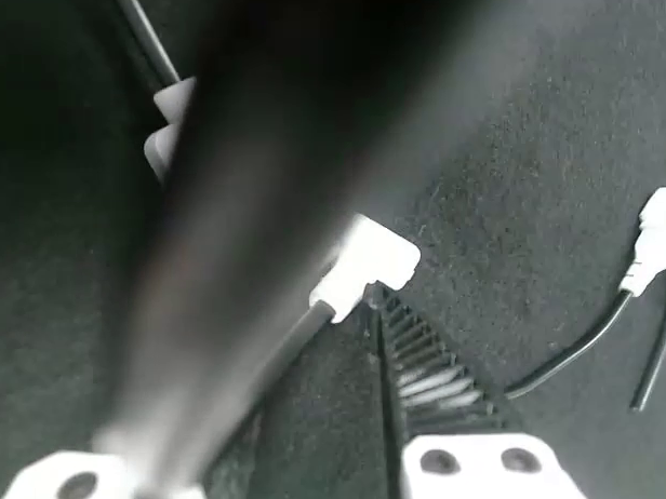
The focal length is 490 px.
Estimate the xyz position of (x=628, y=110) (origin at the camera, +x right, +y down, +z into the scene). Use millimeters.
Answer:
(136, -64, 227)

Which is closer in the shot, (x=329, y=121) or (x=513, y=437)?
(x=513, y=437)

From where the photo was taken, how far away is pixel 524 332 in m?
0.198

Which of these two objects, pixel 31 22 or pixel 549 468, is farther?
pixel 31 22

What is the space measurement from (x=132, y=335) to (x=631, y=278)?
0.210m

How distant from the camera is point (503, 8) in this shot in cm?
18.4

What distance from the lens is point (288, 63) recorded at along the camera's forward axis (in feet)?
0.464

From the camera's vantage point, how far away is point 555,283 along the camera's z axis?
20.6 cm

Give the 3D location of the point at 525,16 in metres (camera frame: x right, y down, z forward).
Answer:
(0.075, -0.091, 0.190)

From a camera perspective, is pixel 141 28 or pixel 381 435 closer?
pixel 381 435

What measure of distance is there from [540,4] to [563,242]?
9.6 cm

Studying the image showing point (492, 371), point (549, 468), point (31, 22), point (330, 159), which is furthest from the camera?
point (492, 371)

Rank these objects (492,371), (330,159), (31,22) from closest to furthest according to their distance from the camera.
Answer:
1. (31,22)
2. (330,159)
3. (492,371)

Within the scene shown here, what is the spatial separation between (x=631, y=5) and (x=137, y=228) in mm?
239

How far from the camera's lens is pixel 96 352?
12.0cm

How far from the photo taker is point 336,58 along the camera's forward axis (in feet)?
0.490

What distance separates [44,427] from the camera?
11.5cm

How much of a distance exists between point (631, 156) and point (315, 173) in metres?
0.171

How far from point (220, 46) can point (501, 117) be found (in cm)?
10.9

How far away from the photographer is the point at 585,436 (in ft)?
0.729

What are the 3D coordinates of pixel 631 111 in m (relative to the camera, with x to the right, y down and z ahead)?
(0.139, -0.064, 0.229)

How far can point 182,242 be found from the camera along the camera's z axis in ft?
0.417

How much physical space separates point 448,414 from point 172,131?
0.302 ft
